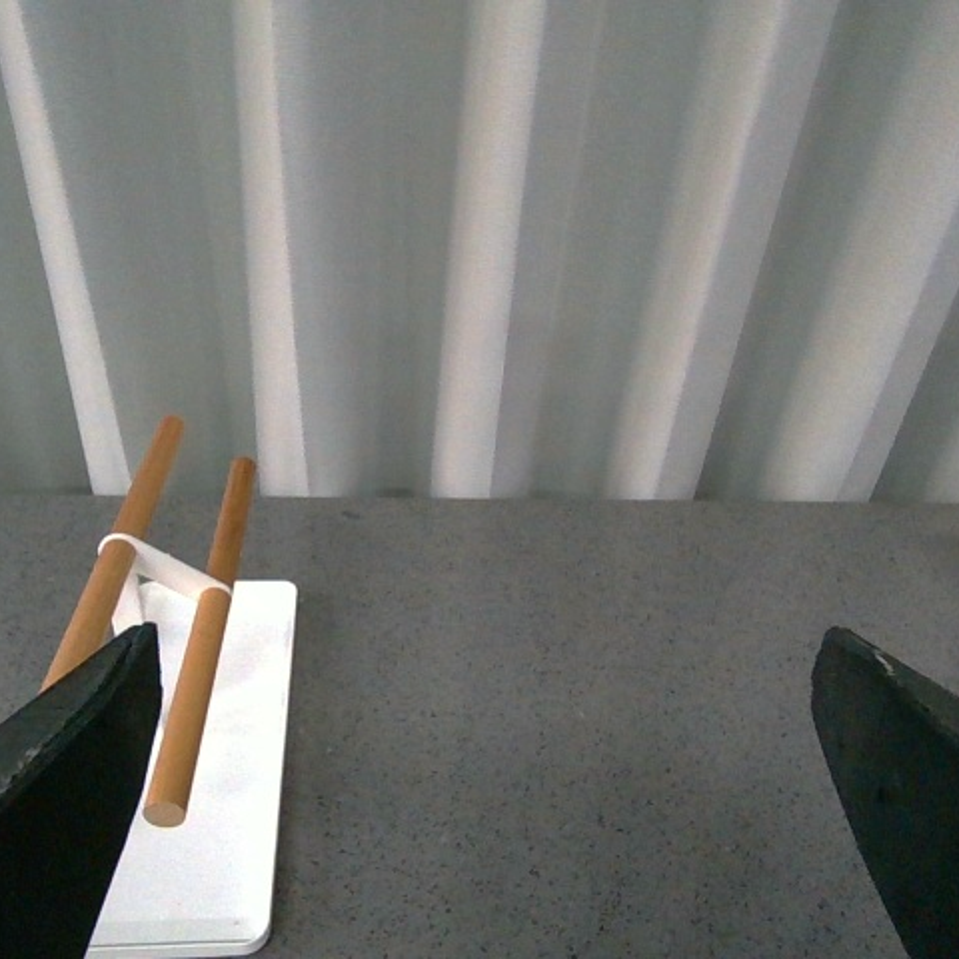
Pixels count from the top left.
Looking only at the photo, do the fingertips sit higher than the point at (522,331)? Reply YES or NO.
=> NO.
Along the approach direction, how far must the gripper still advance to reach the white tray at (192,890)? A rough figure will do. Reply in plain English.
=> The white tray at (192,890) lies ahead of the gripper tips, along the gripper axis, by 145 millimeters.
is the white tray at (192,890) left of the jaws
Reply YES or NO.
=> YES
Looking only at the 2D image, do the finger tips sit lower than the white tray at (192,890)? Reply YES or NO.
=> NO.
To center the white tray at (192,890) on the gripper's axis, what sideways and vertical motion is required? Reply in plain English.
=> Aligning the claw with the white tray at (192,890) in the tool frame takes 106 millimeters left and 270 millimeters down.
